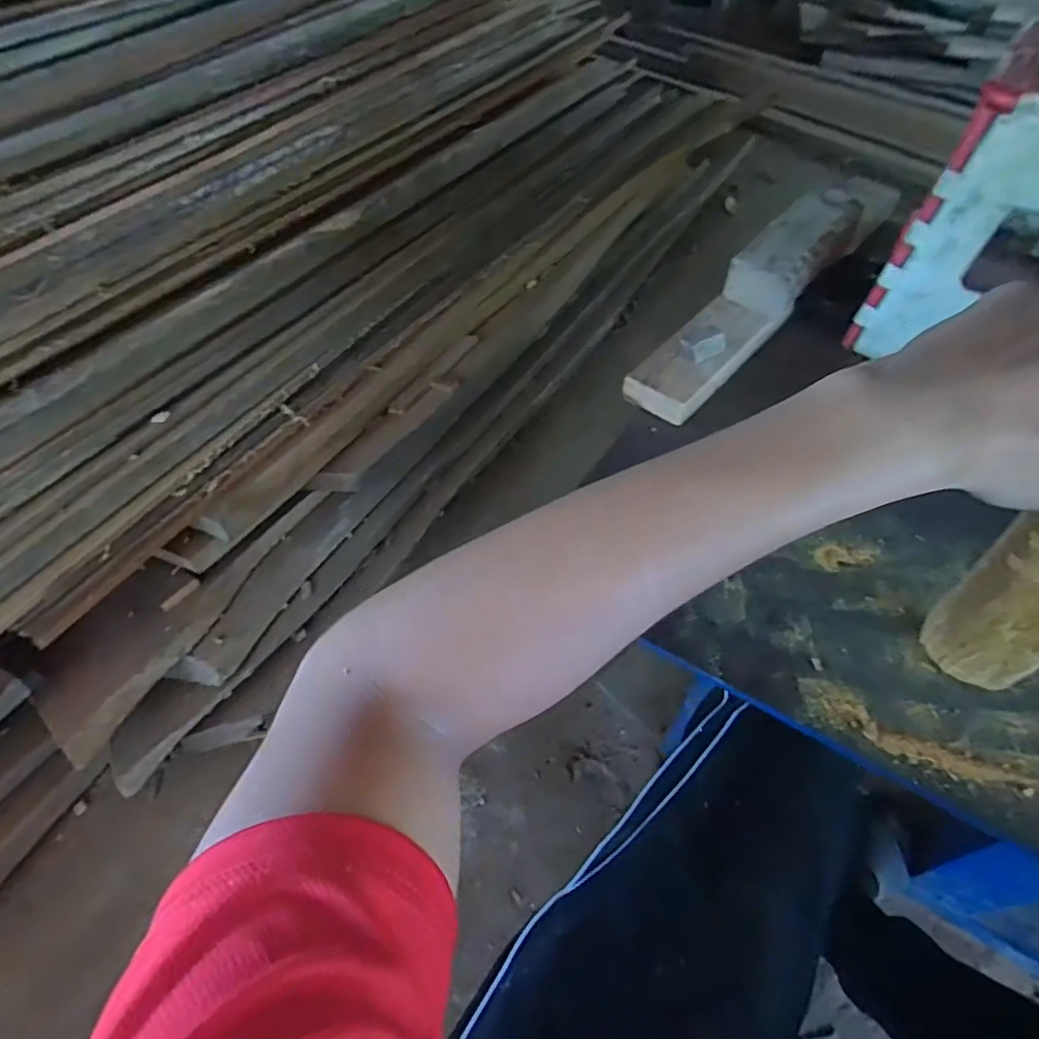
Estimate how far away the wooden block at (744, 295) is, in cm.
58.1
